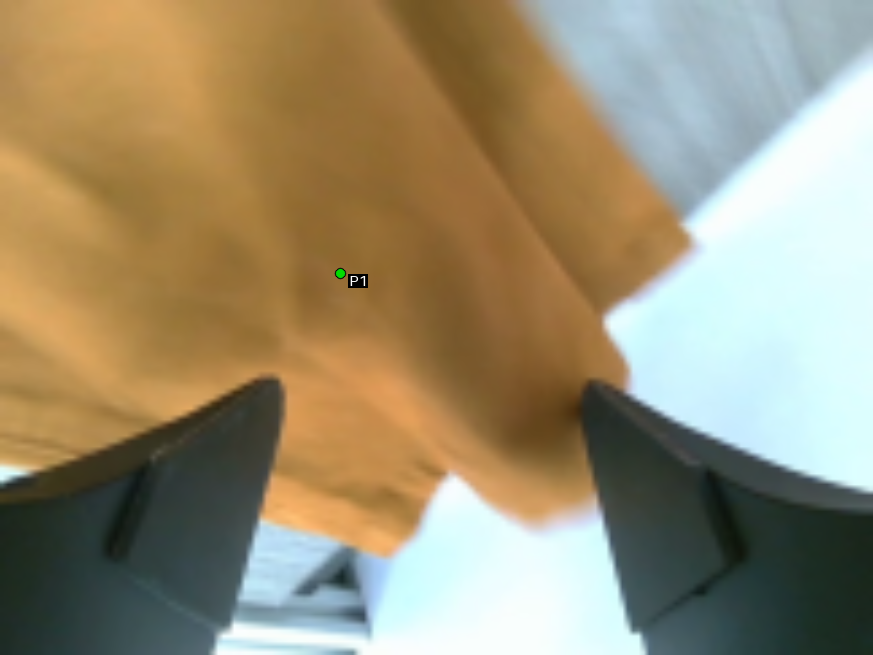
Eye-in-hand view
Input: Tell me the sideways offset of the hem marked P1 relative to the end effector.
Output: Left by 25 mm.
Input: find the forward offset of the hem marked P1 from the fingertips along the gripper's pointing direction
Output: Roughly 25 mm.
